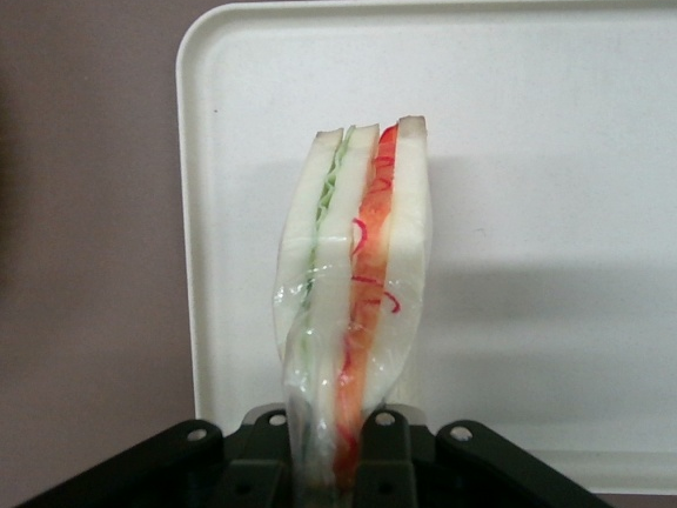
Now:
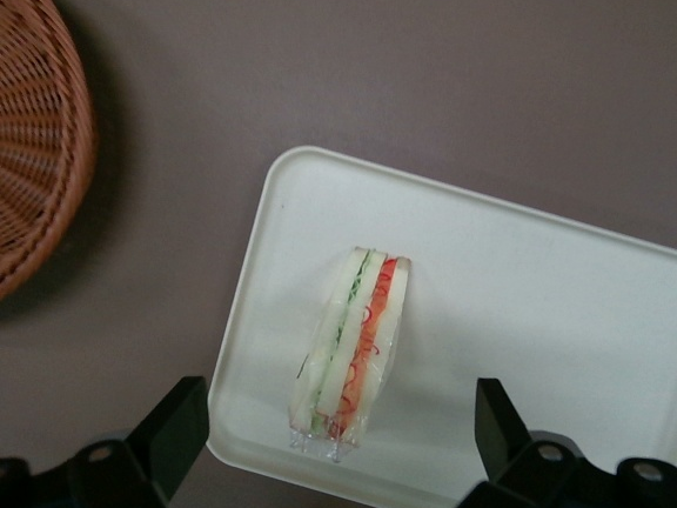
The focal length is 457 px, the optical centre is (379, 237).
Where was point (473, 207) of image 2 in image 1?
[486, 23]
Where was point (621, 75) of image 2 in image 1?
out of view
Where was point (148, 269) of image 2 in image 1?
[69, 257]
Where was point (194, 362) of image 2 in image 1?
[170, 362]
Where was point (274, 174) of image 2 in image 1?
[186, 67]
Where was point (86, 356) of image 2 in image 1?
[31, 395]
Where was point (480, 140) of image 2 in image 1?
out of view
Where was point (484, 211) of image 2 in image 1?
[505, 23]
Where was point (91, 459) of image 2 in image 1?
on the gripper
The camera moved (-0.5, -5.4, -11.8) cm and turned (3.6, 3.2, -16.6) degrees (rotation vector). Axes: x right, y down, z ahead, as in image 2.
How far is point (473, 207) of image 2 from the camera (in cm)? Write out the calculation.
Match in image 1: (486, 23)
Lens distortion: small
Corrected for the turn = (486, 23) rotated by (-3.6, -3.2, 16.6) degrees = (508, 93)
Shift in y = 93 - 207 = -114 px
Pixels from centre = 93 - 237 = -144 px
Depth = (focal length × move down - pixels from centre × move ahead) / shift = (457 × (-5.4) - (-144) × (-11.8)) / (-114) = (-2467.8 - 1699.2) / (-114) = -4167 / (-114) = 36.6 cm
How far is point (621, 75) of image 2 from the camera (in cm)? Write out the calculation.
Match in image 1: out of view, so can't triangulate
Depth by eye ≈ 35.7 cm
